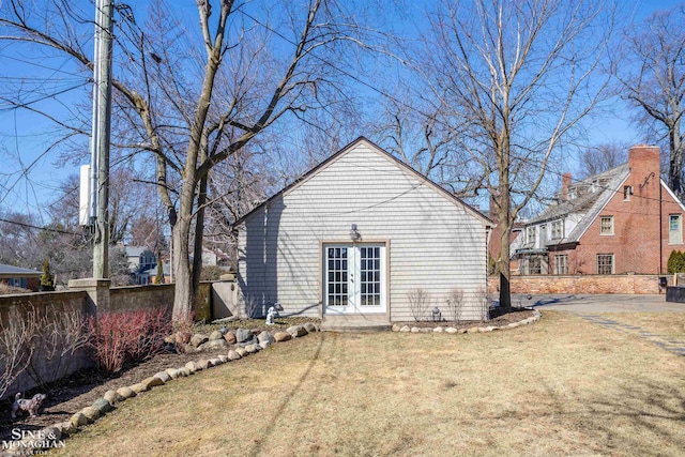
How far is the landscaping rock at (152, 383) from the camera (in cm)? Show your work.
Edges: (143, 390), (164, 382)
True size ≈ 31.6 cm
Apparent size = √((164 - 143)² + (390 - 382)²) = 22 px
Focal length ≈ 480 px
Depth = focal length × true size / apparent size = 480 × 31.6 / 22 = 689.5 cm
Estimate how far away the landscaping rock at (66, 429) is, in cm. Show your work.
Edges: (54, 425), (76, 431)
True size ≈ 24.4 cm
Apparent size = √((76 - 54)² + (431 - 425)²) = 23 px
Depth = focal length × true size / apparent size = 480 × 24.4 / 23 = 509.2 cm
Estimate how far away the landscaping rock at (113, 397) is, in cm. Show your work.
Edges: (106, 391), (119, 402)
True size ≈ 21.8 cm
Apparent size = √((119 - 106)² + (402 - 391)²) = 17 px
Depth = focal length × true size / apparent size = 480 × 21.8 / 17 = 615.5 cm
